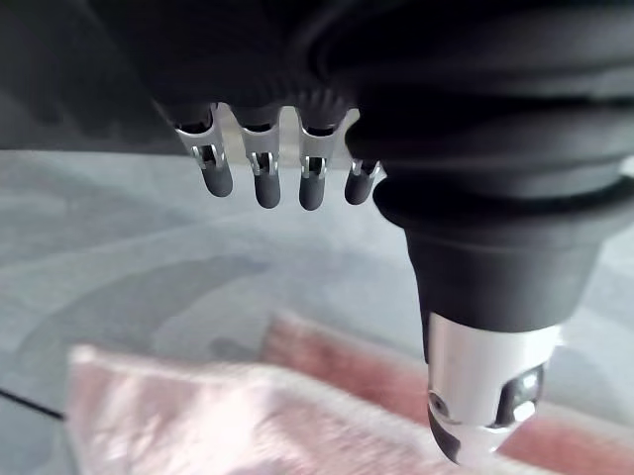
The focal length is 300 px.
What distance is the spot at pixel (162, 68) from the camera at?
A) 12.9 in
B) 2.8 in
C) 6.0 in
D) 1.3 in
B
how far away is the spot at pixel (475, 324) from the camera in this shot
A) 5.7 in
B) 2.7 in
B
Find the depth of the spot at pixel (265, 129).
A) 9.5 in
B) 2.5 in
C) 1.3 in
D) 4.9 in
D
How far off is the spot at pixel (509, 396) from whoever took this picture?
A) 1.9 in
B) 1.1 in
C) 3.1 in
C
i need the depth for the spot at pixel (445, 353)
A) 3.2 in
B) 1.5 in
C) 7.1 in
A
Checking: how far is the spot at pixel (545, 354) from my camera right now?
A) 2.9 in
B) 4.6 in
A
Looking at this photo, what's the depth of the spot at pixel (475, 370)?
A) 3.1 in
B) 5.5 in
A
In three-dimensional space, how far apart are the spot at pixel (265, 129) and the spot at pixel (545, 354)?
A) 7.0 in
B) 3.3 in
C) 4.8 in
C
